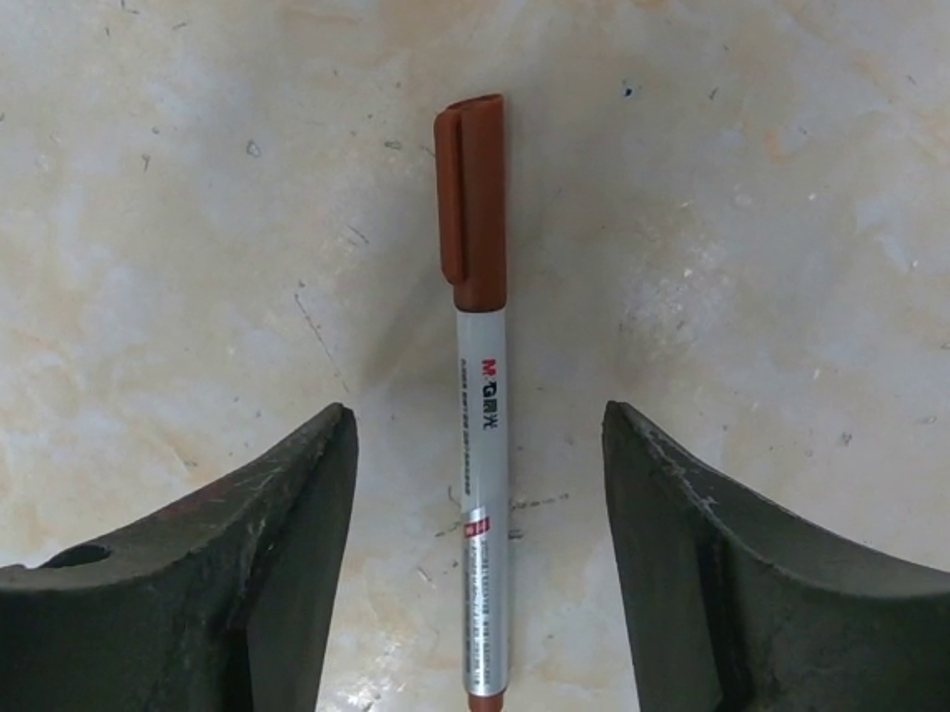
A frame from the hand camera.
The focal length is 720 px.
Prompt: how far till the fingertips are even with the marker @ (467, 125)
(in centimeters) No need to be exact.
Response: 4 centimetres

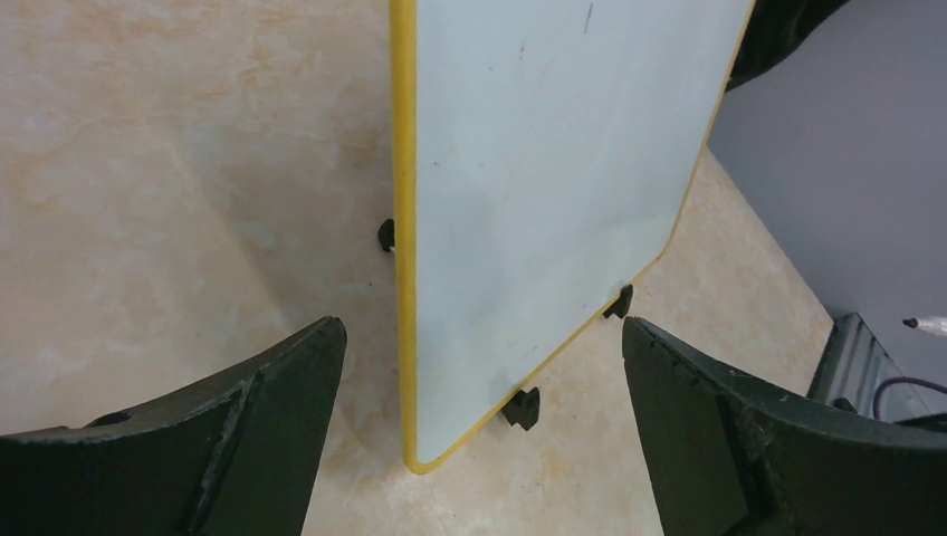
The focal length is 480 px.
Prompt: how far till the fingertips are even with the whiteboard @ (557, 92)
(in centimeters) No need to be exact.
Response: 11 centimetres

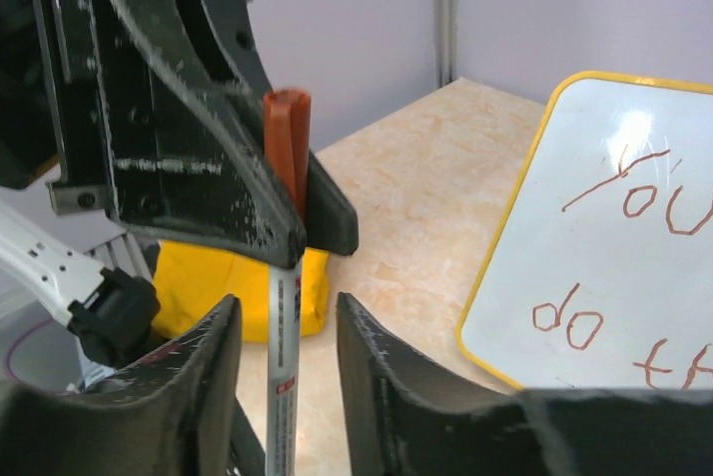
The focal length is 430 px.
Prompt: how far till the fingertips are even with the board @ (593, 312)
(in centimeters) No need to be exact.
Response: 10 centimetres

